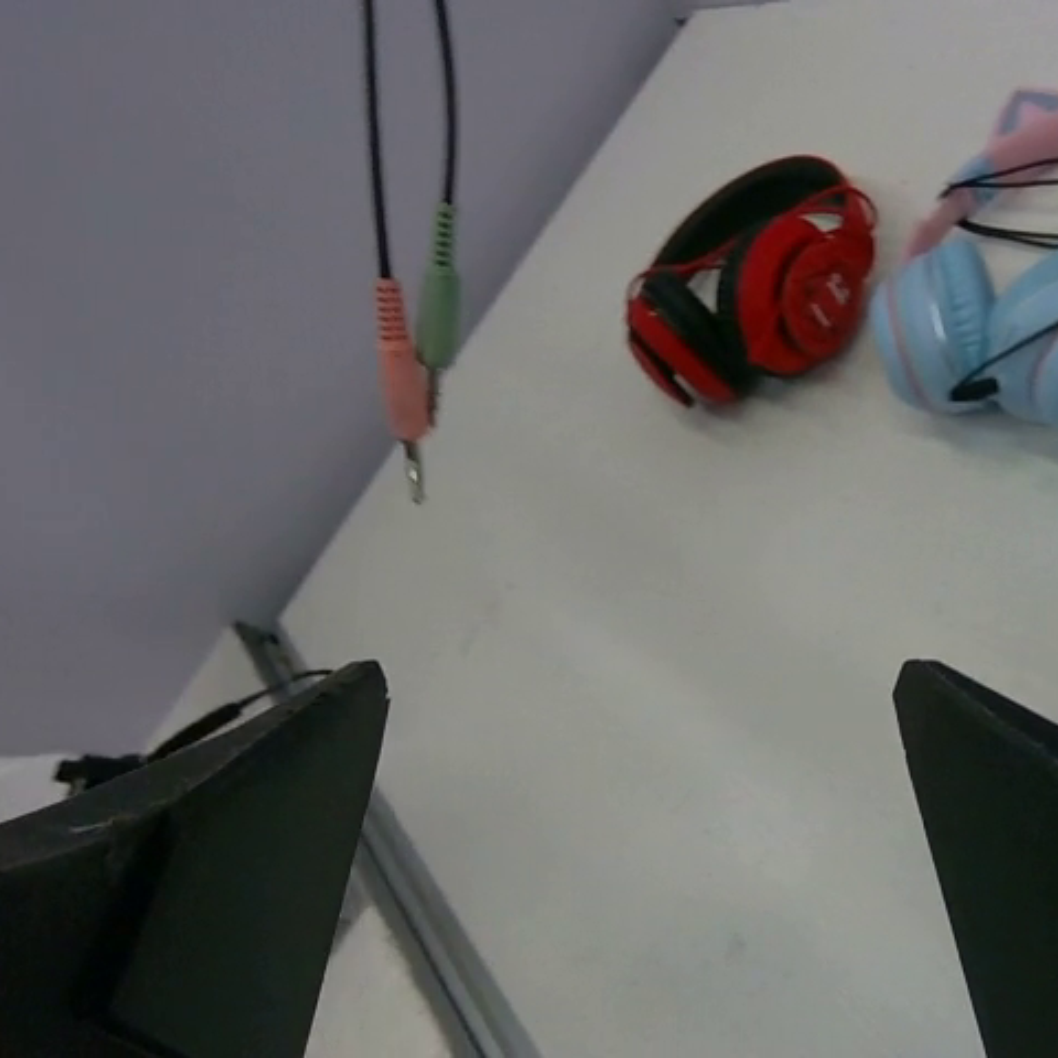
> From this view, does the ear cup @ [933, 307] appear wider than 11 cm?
No
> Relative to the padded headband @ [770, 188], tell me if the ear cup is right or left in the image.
Right
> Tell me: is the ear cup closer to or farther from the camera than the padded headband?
Closer
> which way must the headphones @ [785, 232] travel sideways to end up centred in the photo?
Left
